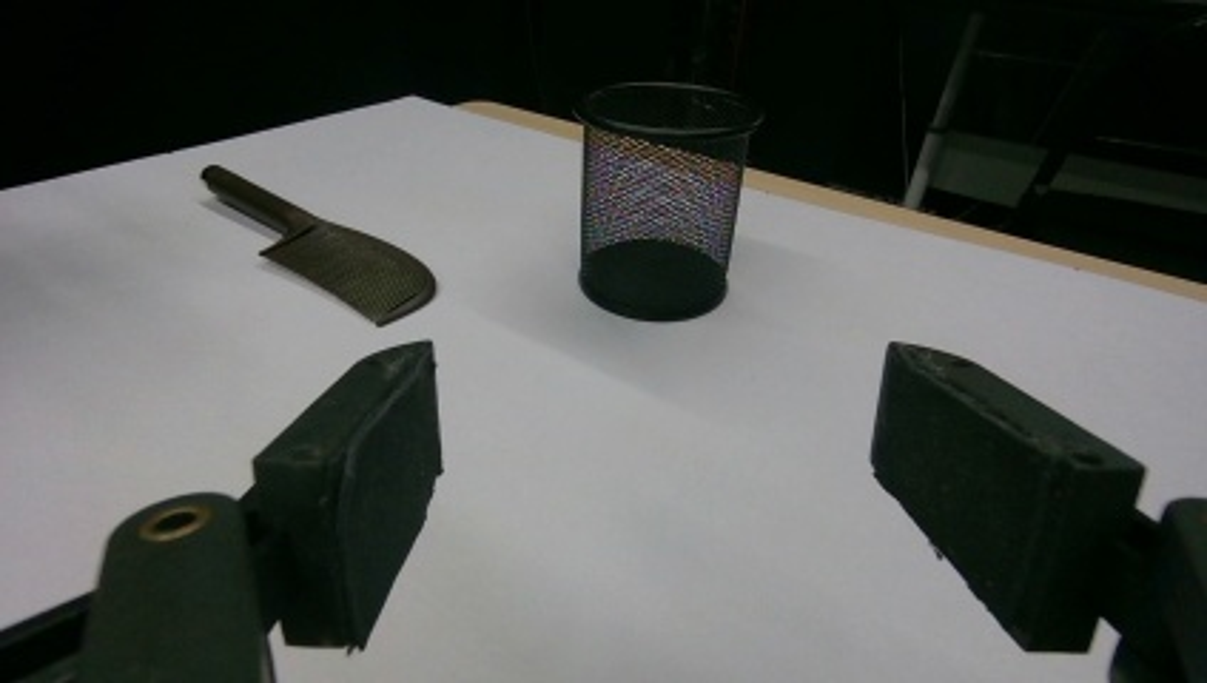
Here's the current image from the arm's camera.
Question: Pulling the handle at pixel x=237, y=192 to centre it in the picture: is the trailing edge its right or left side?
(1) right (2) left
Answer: (2)

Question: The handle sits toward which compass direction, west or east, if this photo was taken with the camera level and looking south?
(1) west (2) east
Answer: (2)

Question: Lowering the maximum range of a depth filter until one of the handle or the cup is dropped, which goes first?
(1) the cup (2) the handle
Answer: (2)

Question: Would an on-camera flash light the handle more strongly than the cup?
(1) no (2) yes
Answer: (1)

